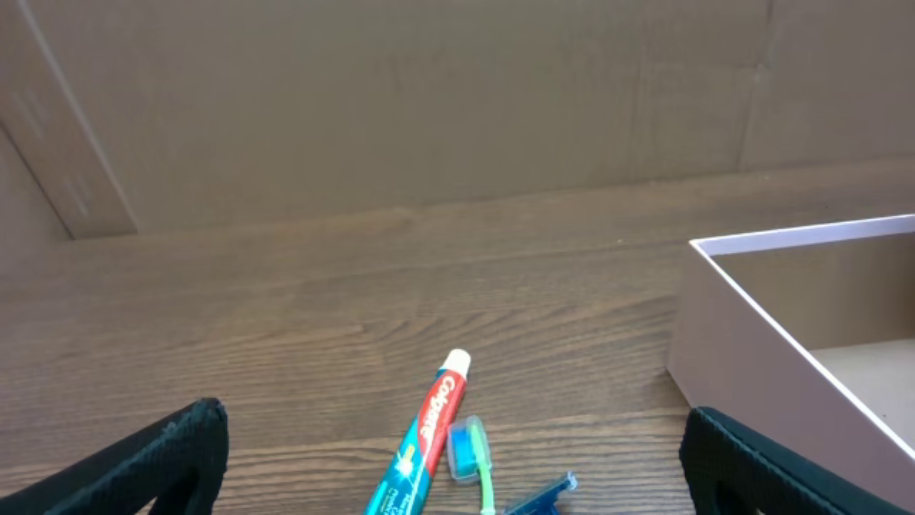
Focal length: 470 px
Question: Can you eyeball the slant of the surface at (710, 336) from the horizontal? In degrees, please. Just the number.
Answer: 87

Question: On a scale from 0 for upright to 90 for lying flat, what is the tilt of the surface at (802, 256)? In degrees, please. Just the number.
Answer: 4

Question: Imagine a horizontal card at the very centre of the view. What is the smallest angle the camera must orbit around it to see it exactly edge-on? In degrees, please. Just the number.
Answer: 30

